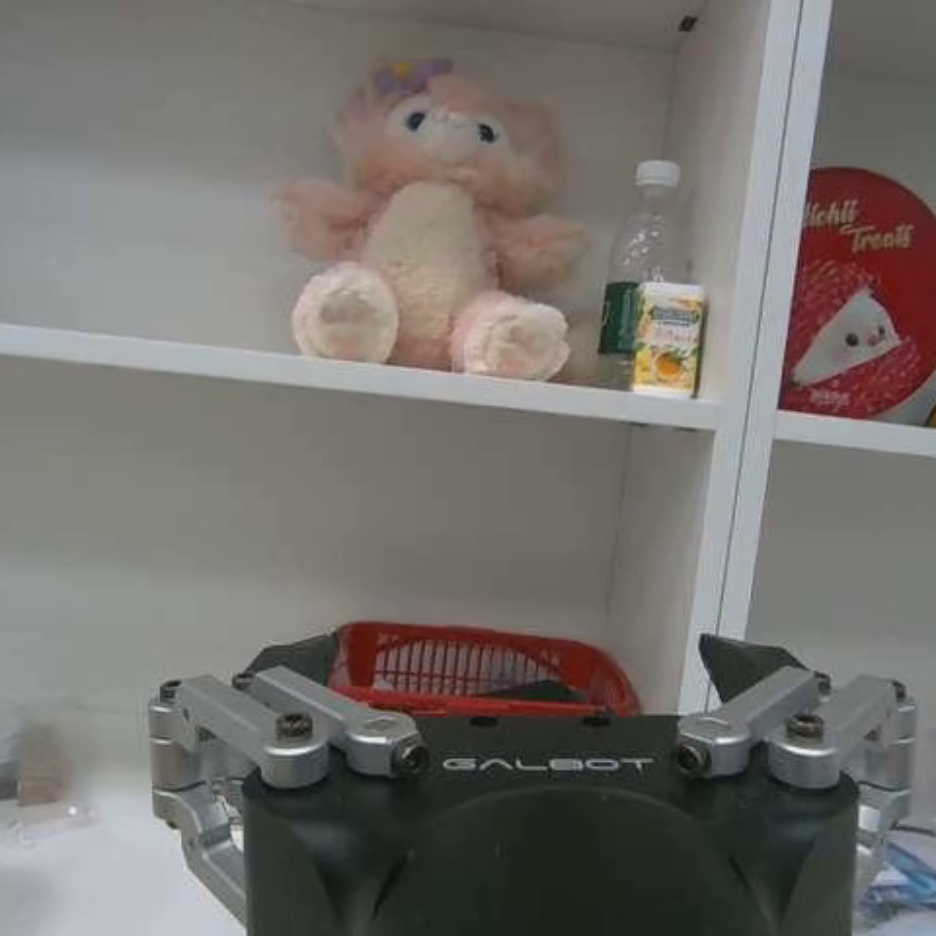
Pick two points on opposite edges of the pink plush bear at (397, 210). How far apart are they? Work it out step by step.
Physical span ~ 23.5 cm
Opposite edges: (283, 198), (581, 231)
Span in pixels = sqrt((581 - 283)**2 + (231 - 198)**2) = 300 px
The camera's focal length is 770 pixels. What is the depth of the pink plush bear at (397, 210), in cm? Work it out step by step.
Distance from the camera = focal length * physical span / span in pixels = 770 * 23.5 / 300 = 60.3 cm
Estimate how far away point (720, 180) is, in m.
0.53
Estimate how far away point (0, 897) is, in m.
0.46
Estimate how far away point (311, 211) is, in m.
0.59
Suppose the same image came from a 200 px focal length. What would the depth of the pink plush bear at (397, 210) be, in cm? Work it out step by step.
Distance from the camera = focal length * physical span / span in pixels = 200 * 23.5 / 300 = 15.7 cm
